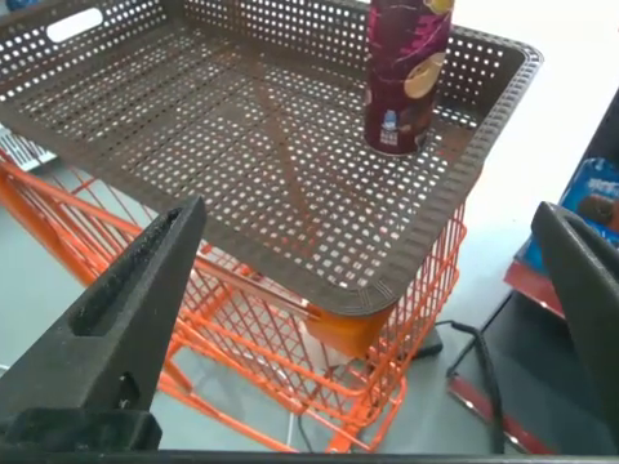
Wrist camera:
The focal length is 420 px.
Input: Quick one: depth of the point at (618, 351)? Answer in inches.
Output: 3 in
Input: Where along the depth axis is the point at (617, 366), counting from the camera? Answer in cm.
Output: 9 cm
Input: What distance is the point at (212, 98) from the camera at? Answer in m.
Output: 0.50 m
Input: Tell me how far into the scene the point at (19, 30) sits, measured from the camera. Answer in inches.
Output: 20 in
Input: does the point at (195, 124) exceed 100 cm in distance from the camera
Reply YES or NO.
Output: NO
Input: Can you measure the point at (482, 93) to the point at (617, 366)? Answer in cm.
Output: 42 cm
